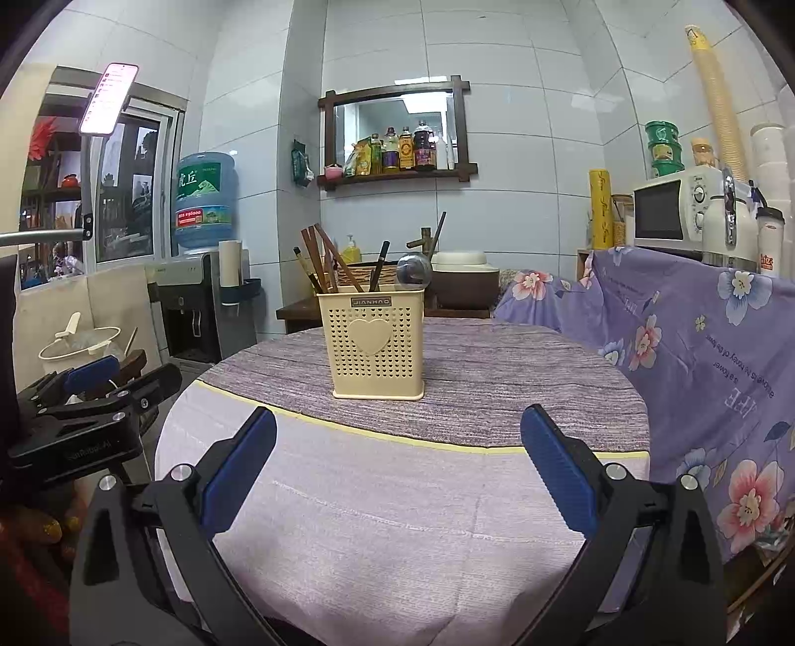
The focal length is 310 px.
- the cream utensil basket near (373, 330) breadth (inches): 5
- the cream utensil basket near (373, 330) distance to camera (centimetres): 40
